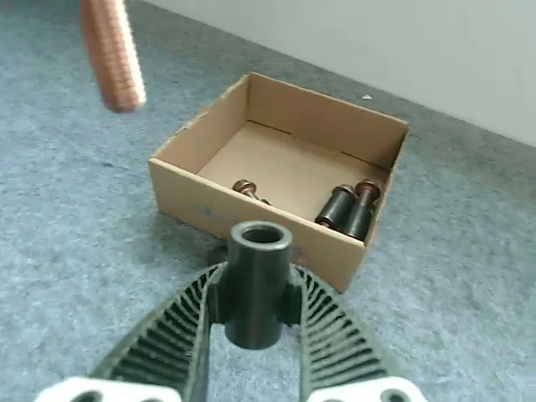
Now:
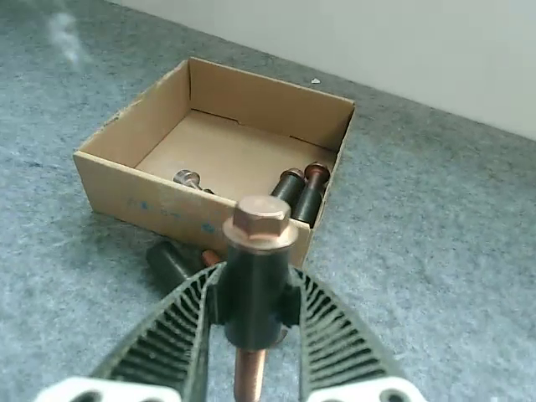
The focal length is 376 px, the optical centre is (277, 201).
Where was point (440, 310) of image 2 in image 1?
[487, 337]
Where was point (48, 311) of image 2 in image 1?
[120, 299]
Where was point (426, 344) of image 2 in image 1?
[472, 370]
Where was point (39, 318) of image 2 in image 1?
[112, 305]
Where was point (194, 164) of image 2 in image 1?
[251, 173]
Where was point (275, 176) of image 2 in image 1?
[327, 191]
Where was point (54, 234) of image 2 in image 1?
[124, 230]
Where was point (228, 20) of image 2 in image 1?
[285, 35]
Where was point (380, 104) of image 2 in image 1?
[432, 124]
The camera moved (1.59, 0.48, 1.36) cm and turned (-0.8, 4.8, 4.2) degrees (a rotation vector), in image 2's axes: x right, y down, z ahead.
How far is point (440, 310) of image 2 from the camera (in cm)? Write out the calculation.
In image 1: (487, 337)
Lens distortion: small
Without the rotation = (487, 337) rotated by (0.8, -4.8, -4.2) degrees = (455, 312)
Parallax in x = 455 - 440 = 15 px
Pixels from centre = 455 - 277 = 178 px
Depth = (focal length × move right - pixels from centre × move ahead) / parallax = (376 × 1.59 - 178 × 1.36) / 15 = (597.84 - 242.08) / 15 = 355.76 / 15 = 23.7 cm
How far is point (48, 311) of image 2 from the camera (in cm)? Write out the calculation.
In image 1: (120, 299)
Lens distortion: small
Without the rotation = (120, 299) rotated by (0.8, -4.8, -4.2) degrees = (90, 310)
Parallax in x = 90 - 48 = 42 px
Pixels from centre = 90 - 277 = -187 px
Depth = (focal length × move right - pixels from centre × move ahead) / parallax = (376 × 1.59 - (-187) × 1.36) / 42 = (597.84 - (-254.32)) / 42 = 852.16 / 42 = 20.3 cm
